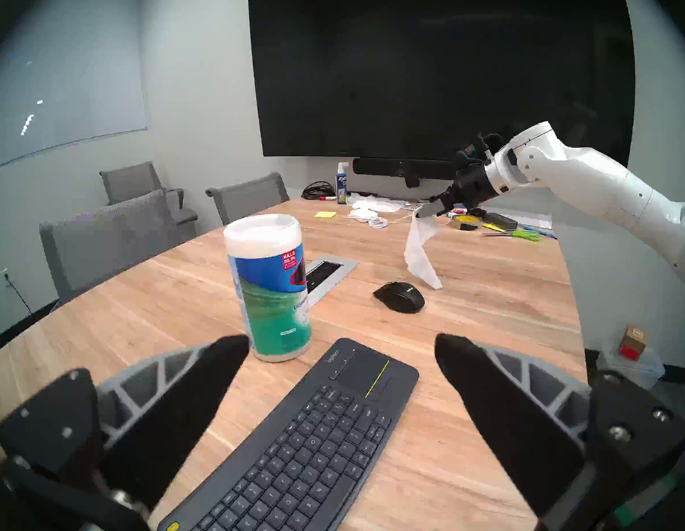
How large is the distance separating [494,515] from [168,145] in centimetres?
277.7

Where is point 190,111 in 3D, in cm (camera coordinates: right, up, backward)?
(-111.0, 112.2, -185.5)

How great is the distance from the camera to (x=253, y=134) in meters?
1.674

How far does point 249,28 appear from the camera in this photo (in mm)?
1241

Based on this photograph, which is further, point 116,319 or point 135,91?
point 135,91

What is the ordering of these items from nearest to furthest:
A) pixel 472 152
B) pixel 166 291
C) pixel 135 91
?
pixel 472 152, pixel 166 291, pixel 135 91

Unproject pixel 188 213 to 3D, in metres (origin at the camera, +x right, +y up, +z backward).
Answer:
(-1.270, 0.433, -2.213)

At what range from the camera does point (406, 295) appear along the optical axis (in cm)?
53.0

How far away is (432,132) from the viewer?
3.565ft

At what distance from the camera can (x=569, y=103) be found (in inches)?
31.74

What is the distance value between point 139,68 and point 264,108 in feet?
5.428

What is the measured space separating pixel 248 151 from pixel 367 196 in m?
0.900

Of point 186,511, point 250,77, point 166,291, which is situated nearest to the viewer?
point 186,511

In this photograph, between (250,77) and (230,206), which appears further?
(250,77)

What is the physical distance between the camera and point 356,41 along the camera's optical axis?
1.064 metres

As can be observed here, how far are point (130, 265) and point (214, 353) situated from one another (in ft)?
3.521

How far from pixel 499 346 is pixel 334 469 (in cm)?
33.2

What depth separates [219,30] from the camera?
1.463 m

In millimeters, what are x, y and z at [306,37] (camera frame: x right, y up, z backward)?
(-166, 1043, -1146)

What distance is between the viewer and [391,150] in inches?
47.20

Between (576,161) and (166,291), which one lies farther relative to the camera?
(166,291)

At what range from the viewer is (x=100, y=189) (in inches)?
76.46

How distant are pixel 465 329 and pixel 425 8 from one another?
116.7cm
